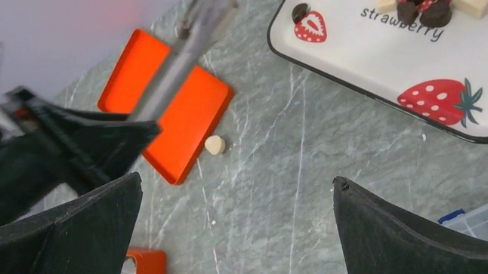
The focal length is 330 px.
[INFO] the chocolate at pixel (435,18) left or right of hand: Right
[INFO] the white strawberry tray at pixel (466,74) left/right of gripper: Right
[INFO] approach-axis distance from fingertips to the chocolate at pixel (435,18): 0.281m
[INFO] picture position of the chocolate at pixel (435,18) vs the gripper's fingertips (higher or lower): Higher
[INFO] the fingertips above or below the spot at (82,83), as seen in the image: Below
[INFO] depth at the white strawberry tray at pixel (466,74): 0.372m
